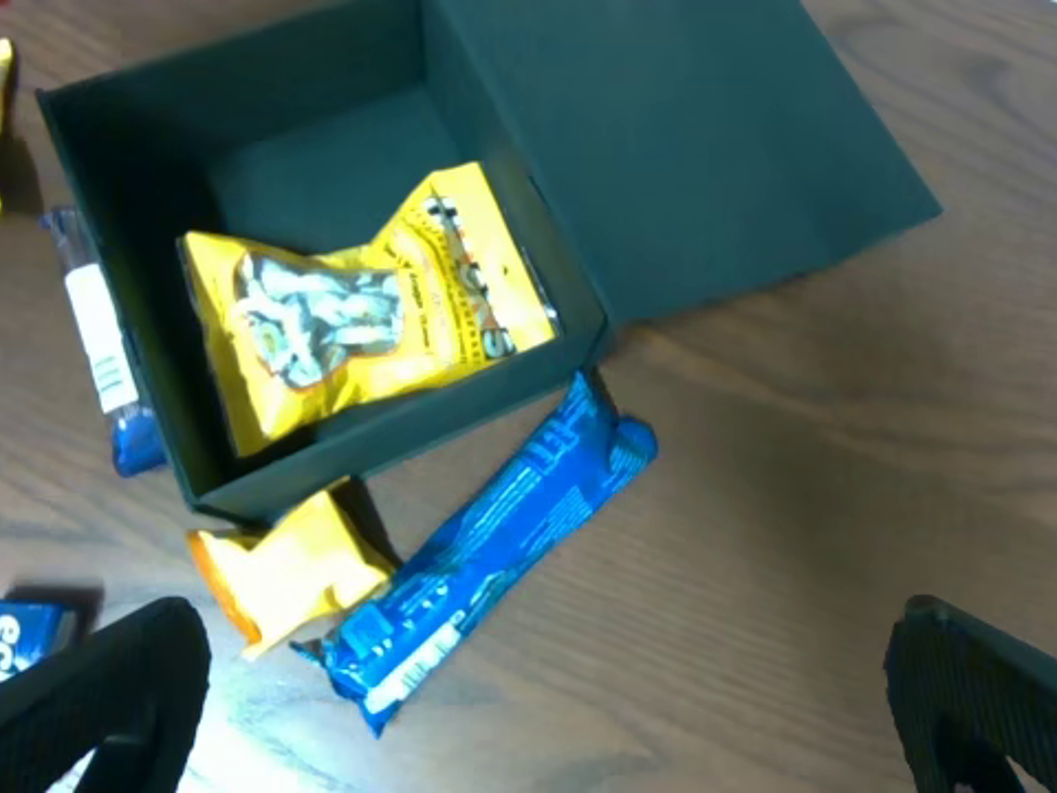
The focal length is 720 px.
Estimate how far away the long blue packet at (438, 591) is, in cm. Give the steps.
Actual span ≈ 16.8 cm
Endpoints: (337, 690), (617, 419)
Apparent span = √((617 - 337)² + (690 - 419)²) = 390 px
Depth = focal length · actual span / apparent span = 720 · 16.8 / 390 = 31.0 cm
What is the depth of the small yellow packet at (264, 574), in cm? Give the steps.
Actual span ≈ 6.5 cm
Endpoints: (216, 599), (352, 531)
Apparent span = √((352 - 216)² + (599 - 531)²) = 152 px
Depth = focal length · actual span / apparent span = 720 · 6.5 / 152 = 30.8 cm
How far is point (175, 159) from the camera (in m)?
0.367
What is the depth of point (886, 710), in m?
0.343
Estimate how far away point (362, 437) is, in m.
0.291
